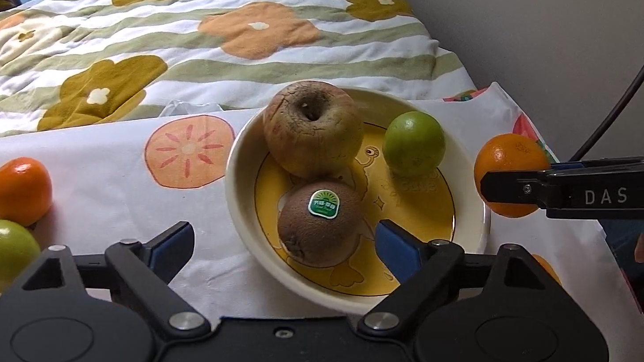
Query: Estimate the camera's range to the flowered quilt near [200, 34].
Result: 742mm or so.
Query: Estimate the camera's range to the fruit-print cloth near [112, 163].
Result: 265mm or so.
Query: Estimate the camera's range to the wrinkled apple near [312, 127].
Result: 220mm or so.
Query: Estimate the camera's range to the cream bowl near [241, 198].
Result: 222mm or so.
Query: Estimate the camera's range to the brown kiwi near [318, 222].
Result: 195mm or so.
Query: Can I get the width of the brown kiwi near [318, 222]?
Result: roughly 57mm
